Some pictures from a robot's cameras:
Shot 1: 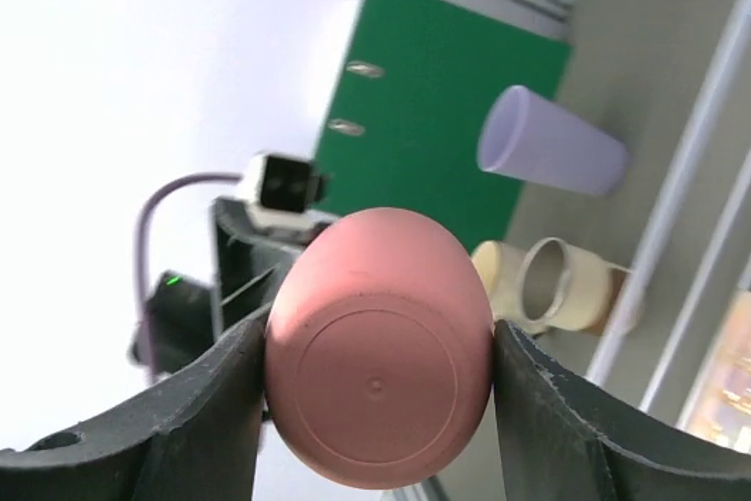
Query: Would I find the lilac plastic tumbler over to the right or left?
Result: Right.
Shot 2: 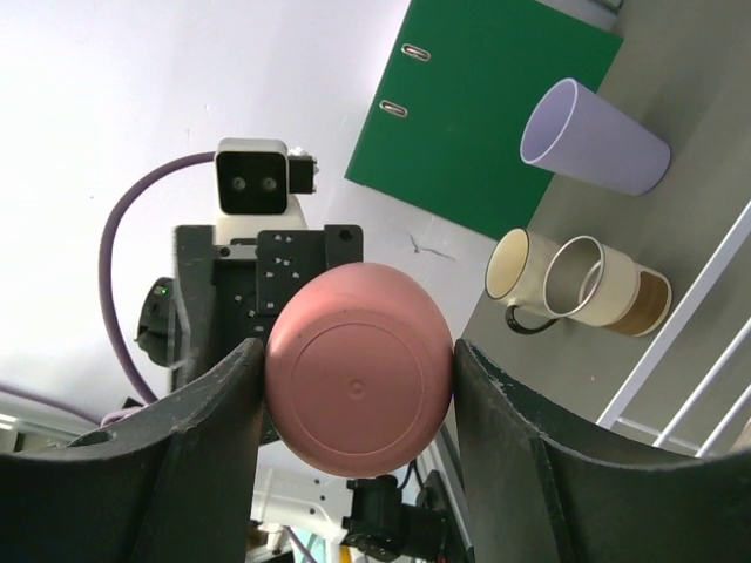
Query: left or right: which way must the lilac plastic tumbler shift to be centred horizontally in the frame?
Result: Left.
